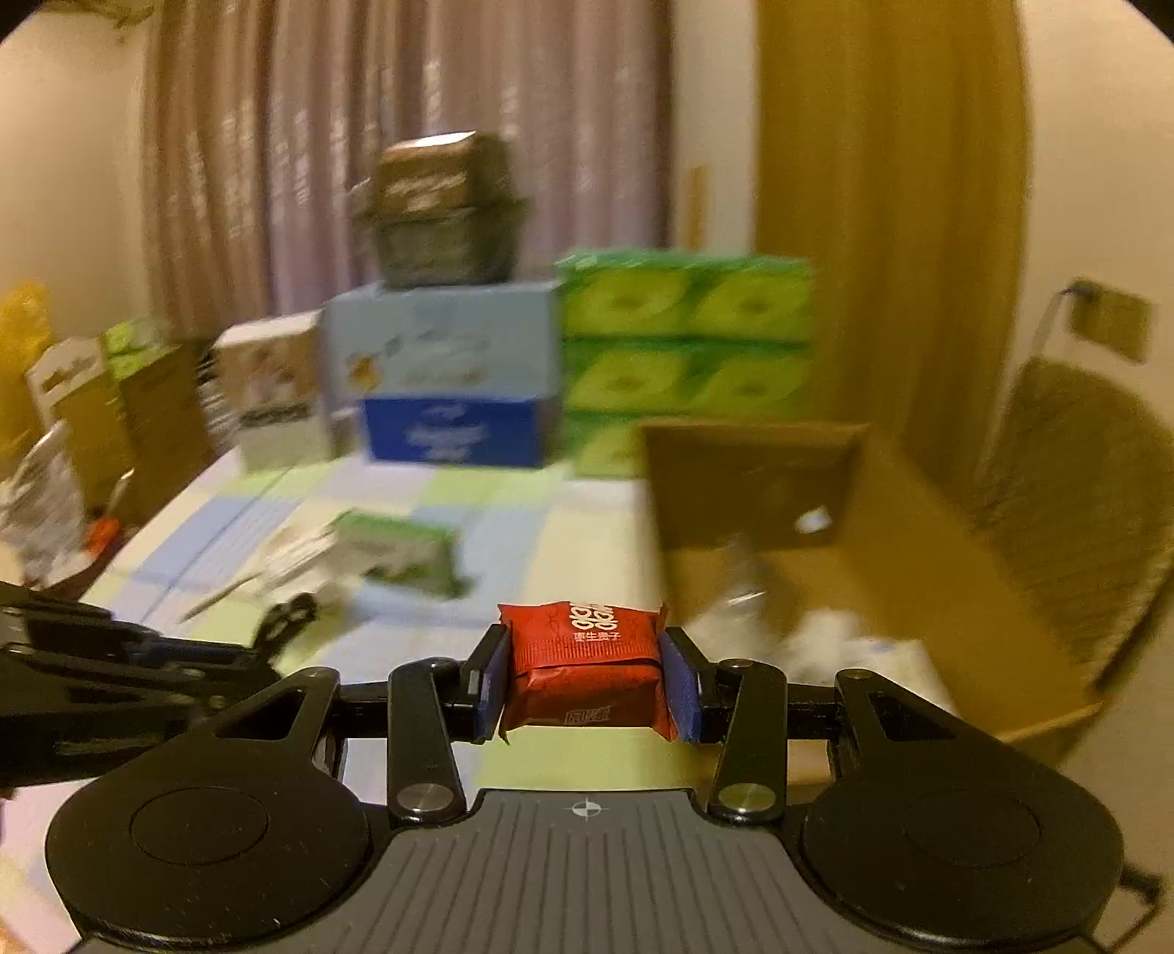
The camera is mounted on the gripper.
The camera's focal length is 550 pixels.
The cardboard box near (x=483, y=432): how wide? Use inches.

3.2 in

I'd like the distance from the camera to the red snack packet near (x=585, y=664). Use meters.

0.129 m

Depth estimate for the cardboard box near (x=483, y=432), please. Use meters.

0.640 m

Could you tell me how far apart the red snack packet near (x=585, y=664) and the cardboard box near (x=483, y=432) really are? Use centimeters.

54.0 cm

